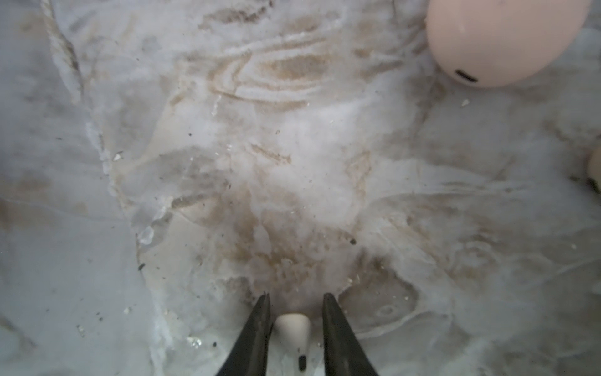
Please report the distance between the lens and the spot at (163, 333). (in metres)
0.101 m.
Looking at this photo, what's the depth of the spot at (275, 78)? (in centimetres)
9.2 cm.
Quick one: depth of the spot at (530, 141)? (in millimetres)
90 mm.
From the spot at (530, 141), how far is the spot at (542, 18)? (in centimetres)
4.4 cm.
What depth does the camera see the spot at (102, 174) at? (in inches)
3.8 in.
